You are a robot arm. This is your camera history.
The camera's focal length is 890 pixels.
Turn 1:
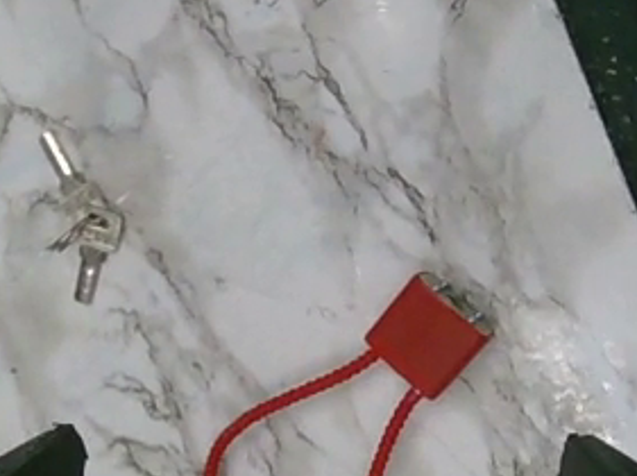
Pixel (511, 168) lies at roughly 0.301 m from the camera.
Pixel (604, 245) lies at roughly 0.294 m from the camera.
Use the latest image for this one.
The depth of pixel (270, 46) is 0.324 m.
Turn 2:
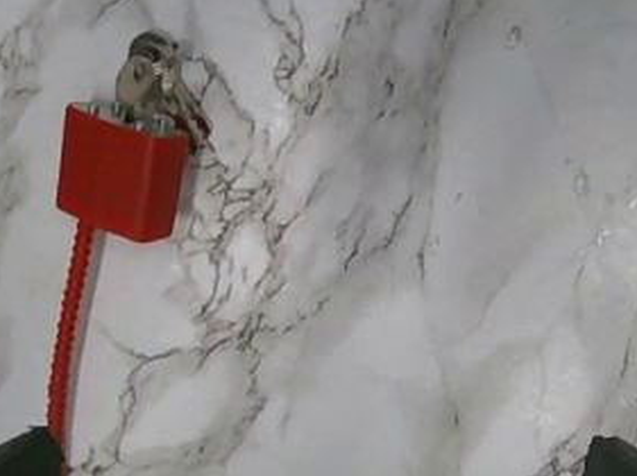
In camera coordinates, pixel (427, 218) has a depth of 0.259 m.
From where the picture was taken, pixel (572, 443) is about 0.270 m away.
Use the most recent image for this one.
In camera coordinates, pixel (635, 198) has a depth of 0.248 m.
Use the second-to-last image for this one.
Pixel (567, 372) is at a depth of 0.303 m.
